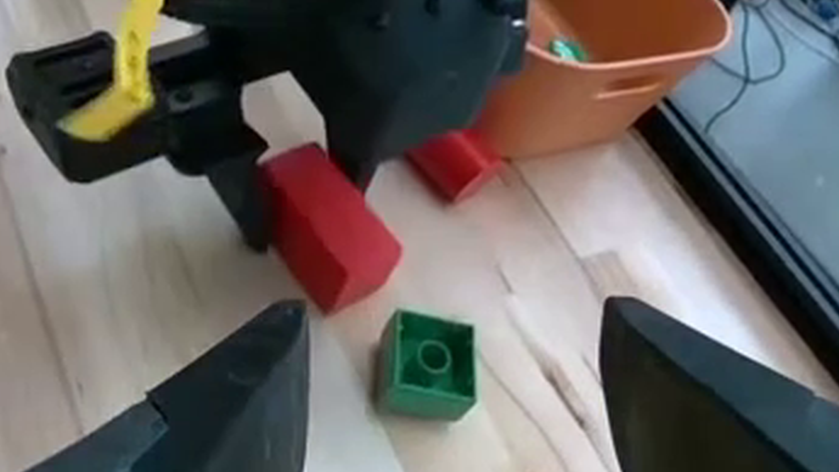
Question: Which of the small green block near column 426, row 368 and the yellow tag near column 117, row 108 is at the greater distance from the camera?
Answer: My answer is the small green block.

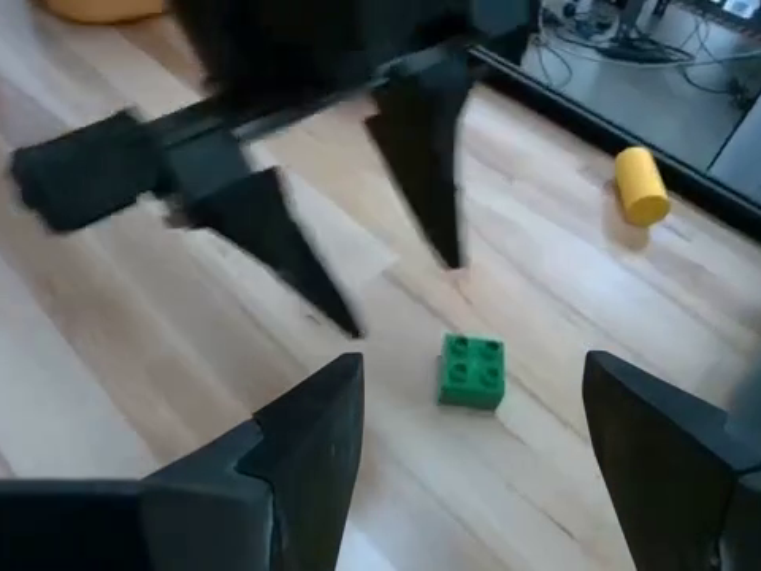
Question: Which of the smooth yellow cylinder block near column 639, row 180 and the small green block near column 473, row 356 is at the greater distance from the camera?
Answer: My answer is the smooth yellow cylinder block.

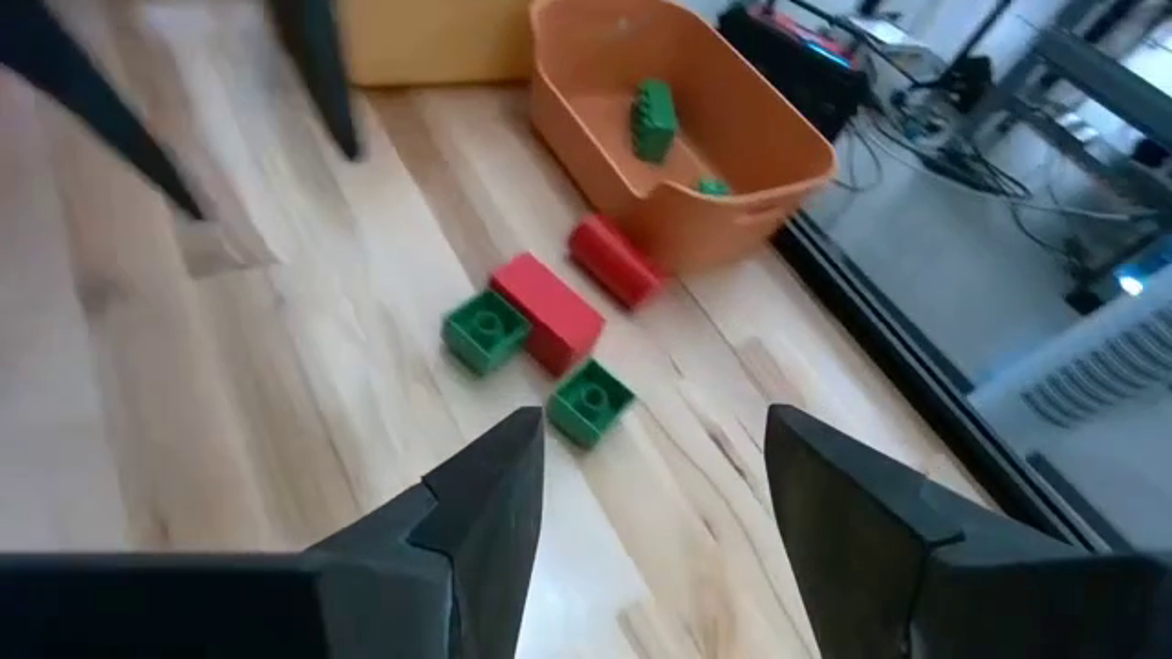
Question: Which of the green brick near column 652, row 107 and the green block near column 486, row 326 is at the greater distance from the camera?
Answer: My answer is the green brick.

